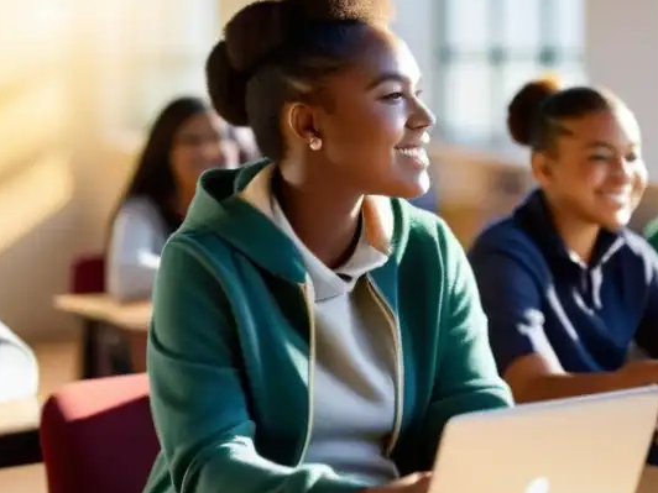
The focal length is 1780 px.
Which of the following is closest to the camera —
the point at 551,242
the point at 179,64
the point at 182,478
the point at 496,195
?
the point at 182,478

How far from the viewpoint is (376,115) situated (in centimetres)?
222

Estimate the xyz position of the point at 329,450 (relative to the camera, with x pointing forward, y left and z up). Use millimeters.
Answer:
(2262, -1, -257)

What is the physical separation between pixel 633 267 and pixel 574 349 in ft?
0.68

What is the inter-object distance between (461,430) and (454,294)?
650mm

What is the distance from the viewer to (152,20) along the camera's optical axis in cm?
900

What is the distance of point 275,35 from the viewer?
7.43 ft

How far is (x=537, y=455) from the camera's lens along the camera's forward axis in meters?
1.81

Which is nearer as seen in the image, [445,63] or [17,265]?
[445,63]

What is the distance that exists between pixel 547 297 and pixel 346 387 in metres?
0.96

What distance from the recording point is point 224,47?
232 cm

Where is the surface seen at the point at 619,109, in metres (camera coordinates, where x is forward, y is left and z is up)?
(3.25, -0.53, 0.25)

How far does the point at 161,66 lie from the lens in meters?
8.94

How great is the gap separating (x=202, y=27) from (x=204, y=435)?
6609 millimetres

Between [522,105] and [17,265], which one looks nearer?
[522,105]

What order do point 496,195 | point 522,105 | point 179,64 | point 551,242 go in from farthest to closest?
1. point 179,64
2. point 496,195
3. point 522,105
4. point 551,242

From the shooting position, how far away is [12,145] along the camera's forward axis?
29.3 feet

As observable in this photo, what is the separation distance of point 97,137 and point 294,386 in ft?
23.3

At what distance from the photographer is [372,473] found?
229 centimetres

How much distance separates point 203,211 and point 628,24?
383 cm

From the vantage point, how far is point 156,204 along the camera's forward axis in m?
5.37

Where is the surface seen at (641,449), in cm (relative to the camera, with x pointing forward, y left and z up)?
(194, -34, -22)

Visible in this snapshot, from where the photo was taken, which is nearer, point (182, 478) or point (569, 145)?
point (182, 478)
